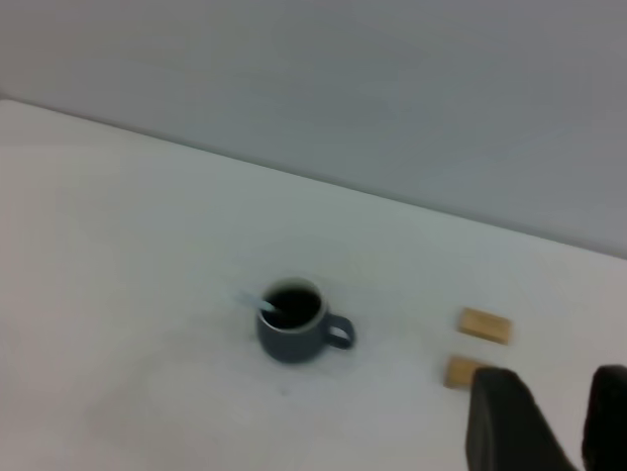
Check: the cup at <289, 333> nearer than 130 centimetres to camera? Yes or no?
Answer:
yes
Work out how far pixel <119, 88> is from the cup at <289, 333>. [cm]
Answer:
52.1 centimetres
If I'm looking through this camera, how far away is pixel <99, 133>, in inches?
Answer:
39.2 inches
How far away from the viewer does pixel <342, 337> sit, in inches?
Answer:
29.2 inches
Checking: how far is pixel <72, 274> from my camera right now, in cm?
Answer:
84.1 centimetres
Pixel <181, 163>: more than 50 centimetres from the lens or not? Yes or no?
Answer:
yes
